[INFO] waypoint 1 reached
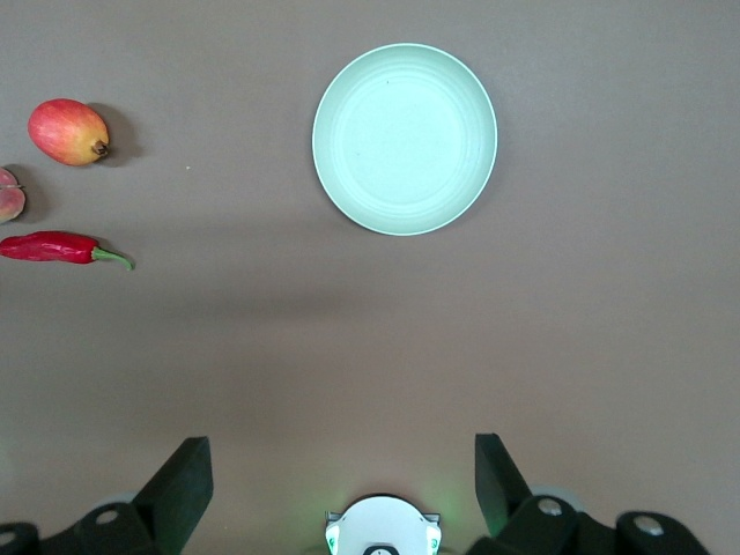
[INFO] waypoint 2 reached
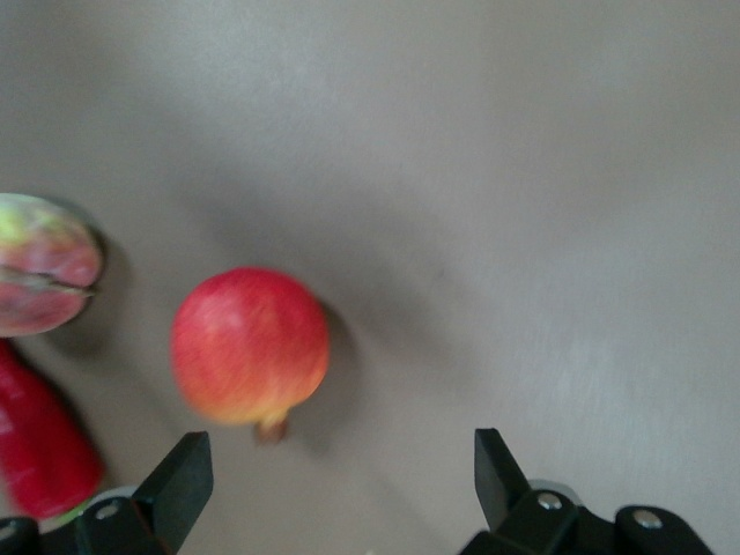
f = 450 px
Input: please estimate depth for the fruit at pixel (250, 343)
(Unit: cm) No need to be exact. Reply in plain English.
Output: Measured from the camera, the fruit at pixel (250, 343) is 20 cm away.
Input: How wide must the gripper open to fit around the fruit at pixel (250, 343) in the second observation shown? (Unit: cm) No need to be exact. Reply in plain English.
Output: For the fruit at pixel (250, 343) in the second observation shown, the width is 8 cm.
